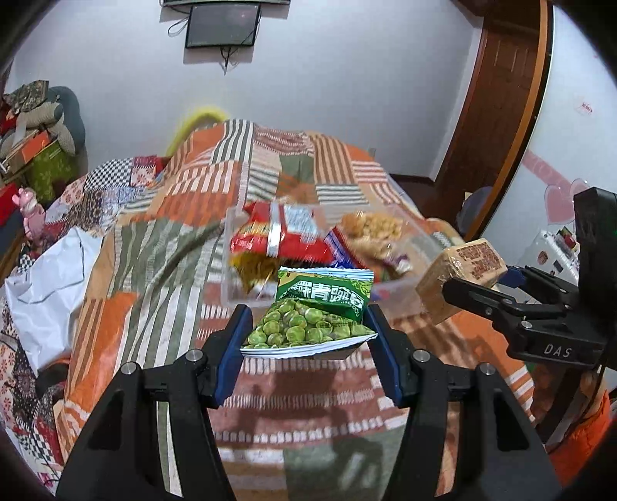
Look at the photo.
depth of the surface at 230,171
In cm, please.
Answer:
50.4 centimetres
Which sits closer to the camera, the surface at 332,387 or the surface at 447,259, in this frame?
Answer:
the surface at 447,259
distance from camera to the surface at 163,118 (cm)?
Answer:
109.1 centimetres
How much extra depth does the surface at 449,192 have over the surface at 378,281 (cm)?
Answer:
173.1 centimetres
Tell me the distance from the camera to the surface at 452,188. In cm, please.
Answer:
195.7 centimetres
